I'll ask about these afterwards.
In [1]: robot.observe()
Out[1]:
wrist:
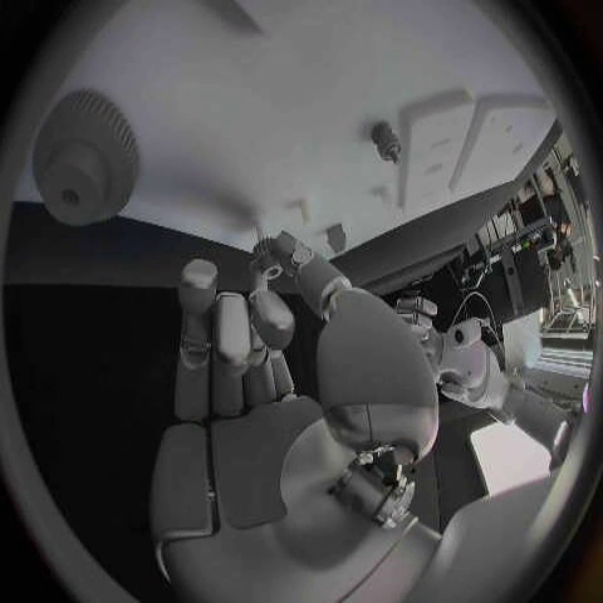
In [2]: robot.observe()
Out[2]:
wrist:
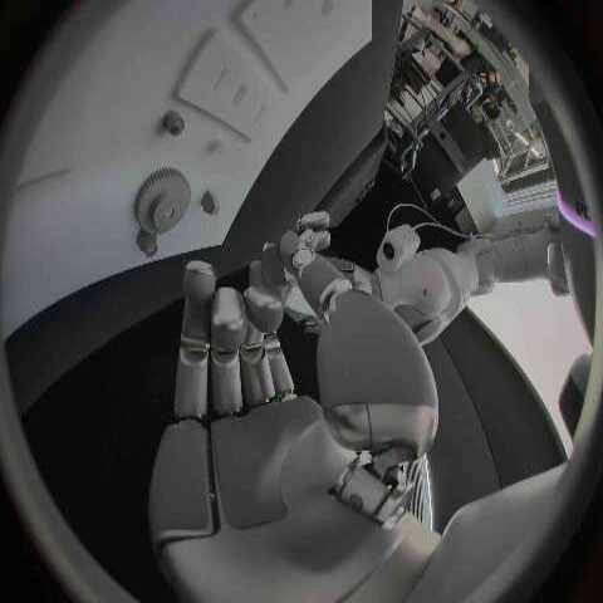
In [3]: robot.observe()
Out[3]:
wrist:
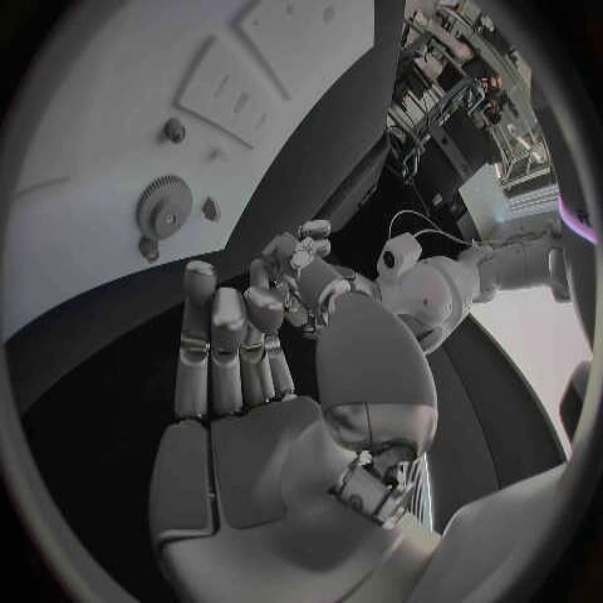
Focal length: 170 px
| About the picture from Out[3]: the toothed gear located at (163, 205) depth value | 11.7 centimeters |
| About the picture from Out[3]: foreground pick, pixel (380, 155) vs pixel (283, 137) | Pixel (283, 137) |
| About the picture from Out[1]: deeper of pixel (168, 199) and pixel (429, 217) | Pixel (429, 217) |
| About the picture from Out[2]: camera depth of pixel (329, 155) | 37.6 centimeters |
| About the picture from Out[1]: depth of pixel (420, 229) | 24.9 centimeters |
